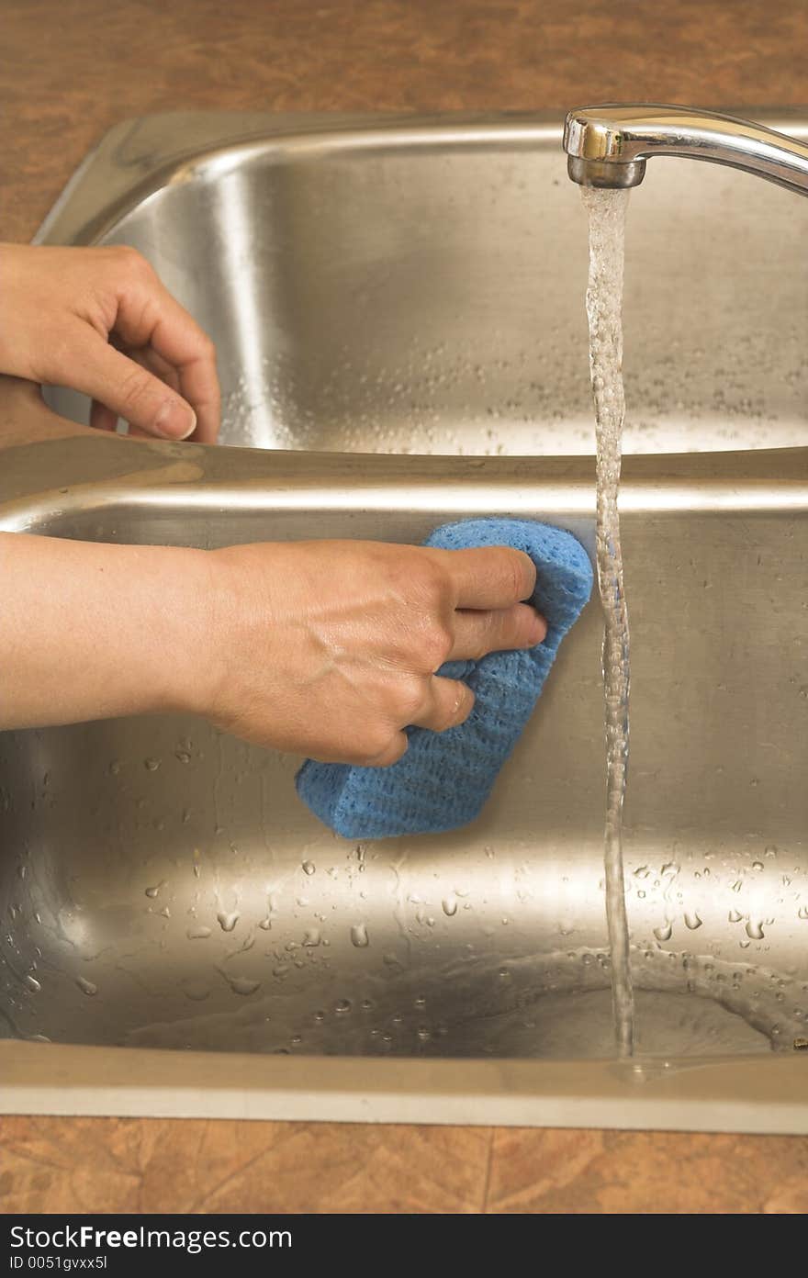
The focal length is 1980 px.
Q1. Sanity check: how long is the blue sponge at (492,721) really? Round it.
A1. 12 centimetres

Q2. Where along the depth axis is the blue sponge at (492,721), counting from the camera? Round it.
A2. 64 centimetres

